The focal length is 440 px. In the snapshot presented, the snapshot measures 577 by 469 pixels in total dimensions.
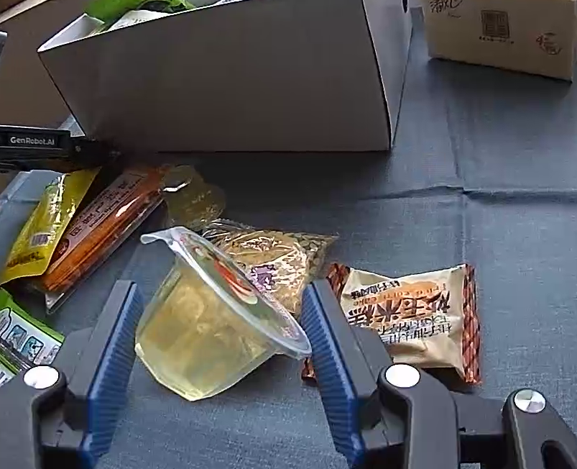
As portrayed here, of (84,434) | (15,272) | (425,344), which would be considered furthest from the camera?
(15,272)

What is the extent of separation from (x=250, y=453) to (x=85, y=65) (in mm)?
308

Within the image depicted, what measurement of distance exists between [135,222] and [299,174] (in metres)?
0.121

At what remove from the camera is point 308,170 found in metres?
0.304

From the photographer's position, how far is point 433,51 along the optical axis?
0.350m

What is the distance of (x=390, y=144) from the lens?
292 mm

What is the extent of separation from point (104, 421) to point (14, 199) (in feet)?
1.320

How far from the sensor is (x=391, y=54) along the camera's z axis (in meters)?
0.288

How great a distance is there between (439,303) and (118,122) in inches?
11.89

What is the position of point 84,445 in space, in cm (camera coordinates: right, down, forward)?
(-3.4, 3.8, 6.5)

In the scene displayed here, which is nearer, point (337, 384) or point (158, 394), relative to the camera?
point (337, 384)

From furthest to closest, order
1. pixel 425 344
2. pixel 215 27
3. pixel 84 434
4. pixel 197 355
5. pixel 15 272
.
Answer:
1. pixel 15 272
2. pixel 215 27
3. pixel 197 355
4. pixel 425 344
5. pixel 84 434

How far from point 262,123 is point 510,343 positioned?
0.717ft

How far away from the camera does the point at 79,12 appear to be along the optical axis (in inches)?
21.30

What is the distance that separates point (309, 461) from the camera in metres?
0.176

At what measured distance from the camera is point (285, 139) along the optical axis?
314 millimetres

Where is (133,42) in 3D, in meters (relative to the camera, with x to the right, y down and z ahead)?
(-0.110, -0.137, 0.283)

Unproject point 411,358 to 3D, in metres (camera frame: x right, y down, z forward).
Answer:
(0.054, 0.054, 0.181)

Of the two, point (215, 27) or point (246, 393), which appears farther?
point (215, 27)

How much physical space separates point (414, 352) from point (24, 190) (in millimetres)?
400

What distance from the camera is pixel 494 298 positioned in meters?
0.203

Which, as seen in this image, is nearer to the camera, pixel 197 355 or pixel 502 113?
pixel 197 355

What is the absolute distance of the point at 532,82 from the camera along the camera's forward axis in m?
0.300
